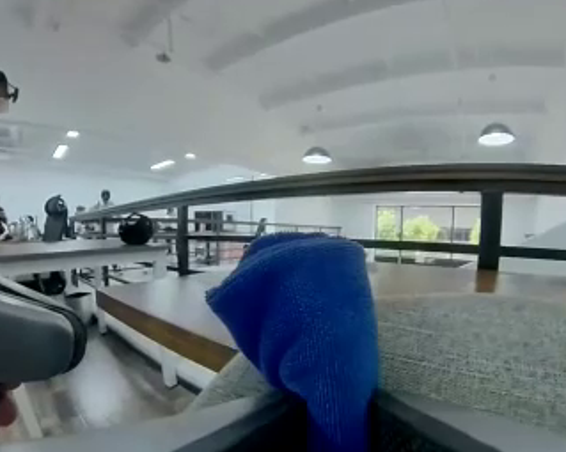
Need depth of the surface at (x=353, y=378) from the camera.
I'd estimate 0.08 meters.
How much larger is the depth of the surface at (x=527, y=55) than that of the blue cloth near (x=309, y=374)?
2.53 meters, approximately.
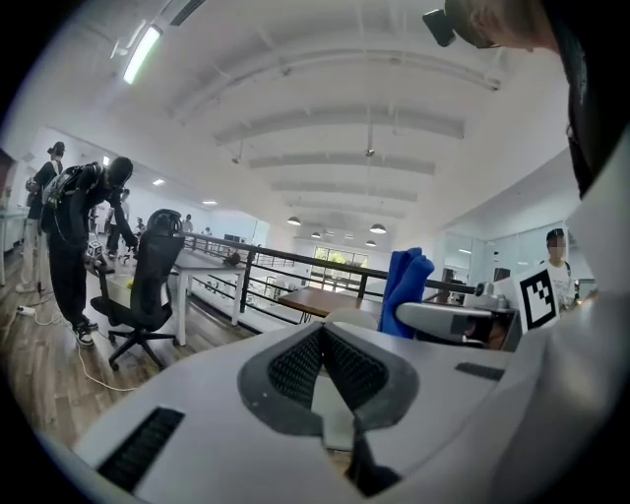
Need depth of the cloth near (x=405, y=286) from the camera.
I'd estimate 0.14 meters.
